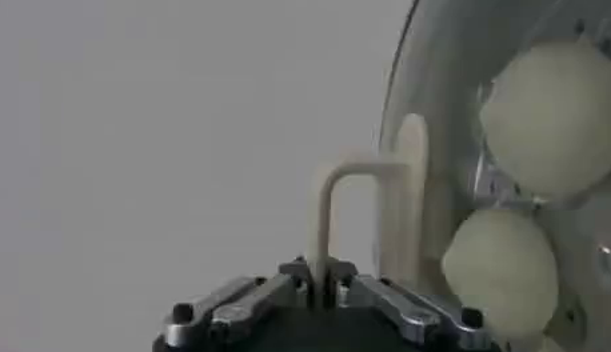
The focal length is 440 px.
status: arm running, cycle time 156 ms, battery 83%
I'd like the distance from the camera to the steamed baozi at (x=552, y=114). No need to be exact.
Maybe 197 millimeters.
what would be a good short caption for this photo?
gripper holding a pale handle beside white buns
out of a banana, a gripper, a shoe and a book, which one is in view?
gripper
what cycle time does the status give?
the cycle time is 156 ms.
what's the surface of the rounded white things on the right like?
smooth and plain
